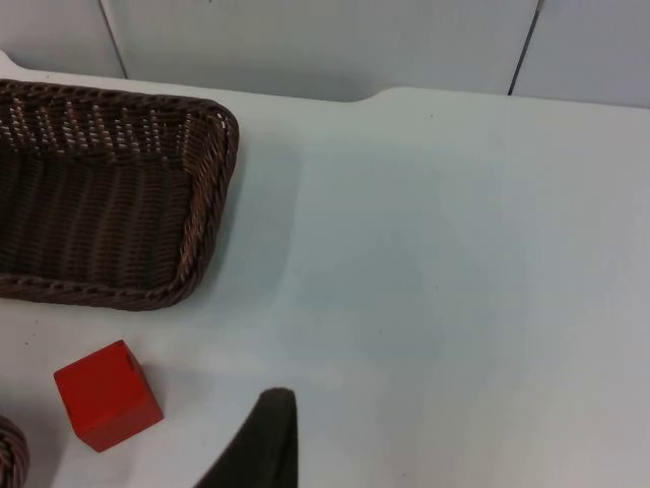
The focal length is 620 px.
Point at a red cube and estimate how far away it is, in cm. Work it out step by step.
Location: (107, 393)
Endpoints: (86, 356), (126, 438)
Span in the image = √((126 − 86)² + (438 − 356)²) = 91 px
Actual span ≈ 6.4 cm
Distance from the camera = focal length × actual span ÷ span in the image = 620 × 6.4 ÷ 91 = 43.6 cm
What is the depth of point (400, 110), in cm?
60.3
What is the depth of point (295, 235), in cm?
52.9
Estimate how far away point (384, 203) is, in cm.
54.6
